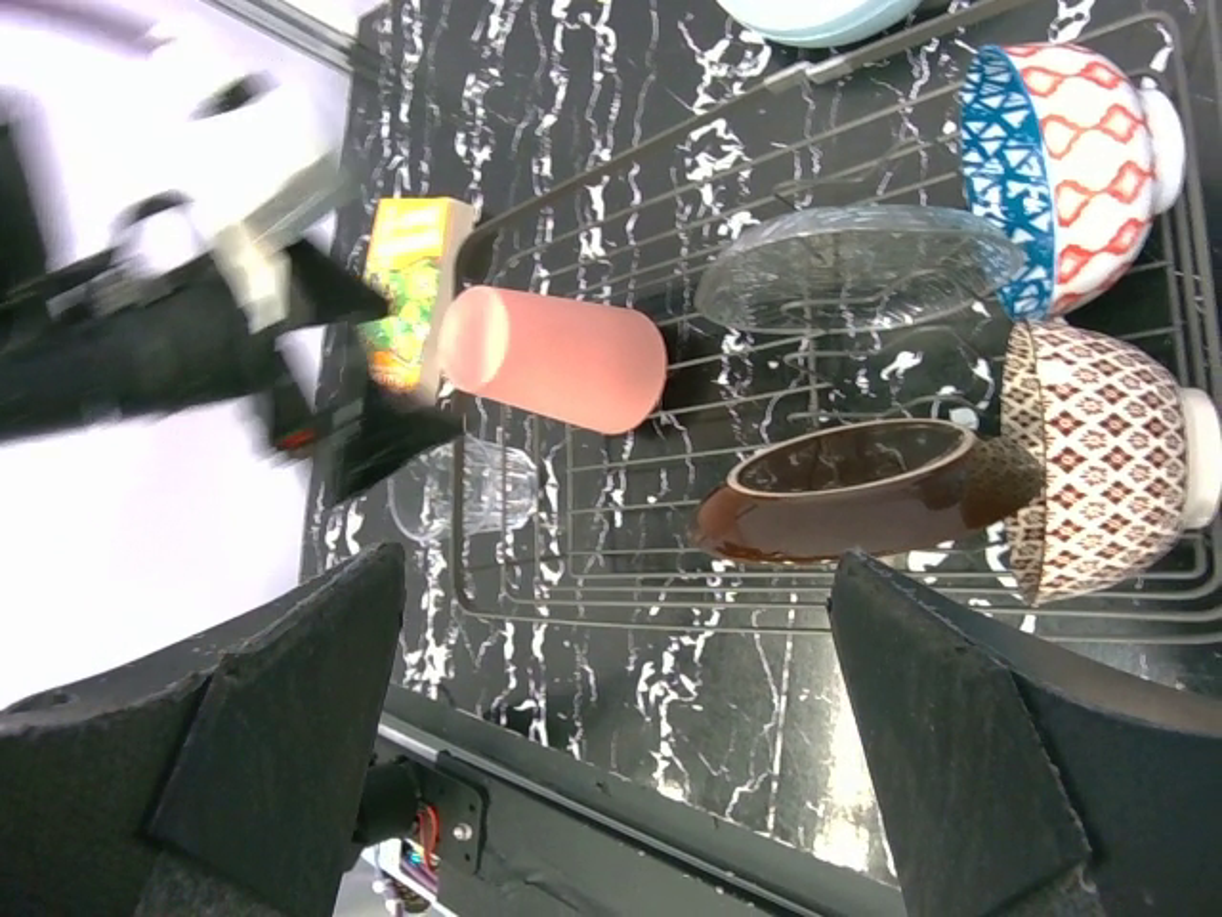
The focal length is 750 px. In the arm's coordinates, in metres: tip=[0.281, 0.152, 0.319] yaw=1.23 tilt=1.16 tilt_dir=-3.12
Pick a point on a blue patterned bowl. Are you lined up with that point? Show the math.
Blue patterned bowl: pixel (1060, 172)
Where the gripper would land if lowered vertically: (998, 573)
Offset right in the image ≈ 0.063 m
Offset up in the image ≈ 0.138 m
Image right, in the arm's axes = (cos(yaw), sin(yaw)) = (cos(1.23), sin(1.23)) = (0.334, 0.942)
Image up, in the arm's axes = (-sin(yaw), cos(yaw)) = (-0.942, 0.334)
Move = offset right × image right + offset up × image up = 0.063 × (0.334, 0.942) + 0.138 × (-0.942, 0.334) = (-0.109, 0.105) m
Target = tip + move = (0.281, 0.152) + (-0.109, 0.105) = (0.172, 0.257) m
Distance to move = √((-0.109)² + 0.105²) = 0.151 m
Lined up (within 0.02 m)? 0.151 ≥ 0.02, so no
